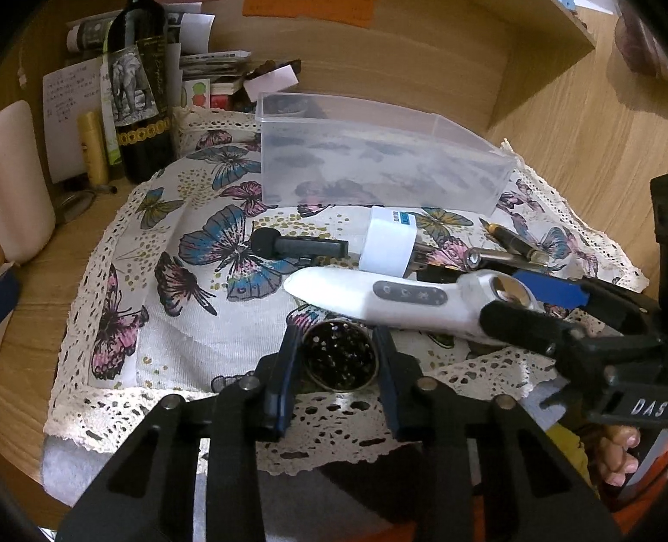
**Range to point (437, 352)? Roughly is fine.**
approximately 13 centimetres

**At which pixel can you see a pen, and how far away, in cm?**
(512, 242), 20 centimetres

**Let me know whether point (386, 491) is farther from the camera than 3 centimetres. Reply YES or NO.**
YES

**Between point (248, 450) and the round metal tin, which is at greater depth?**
the round metal tin

